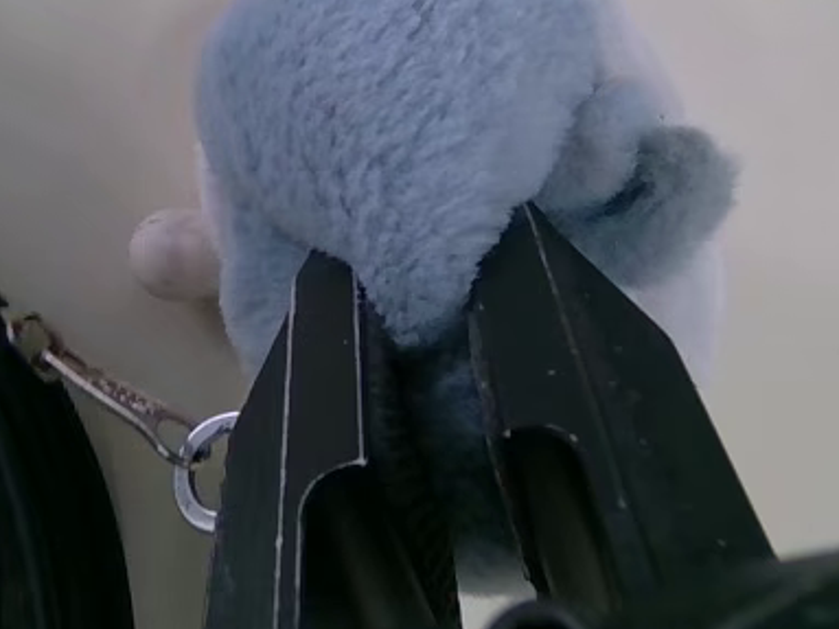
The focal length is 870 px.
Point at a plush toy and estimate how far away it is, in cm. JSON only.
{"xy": [417, 79], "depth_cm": 8.0}
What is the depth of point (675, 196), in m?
0.089
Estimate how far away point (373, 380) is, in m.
0.071
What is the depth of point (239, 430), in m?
0.070
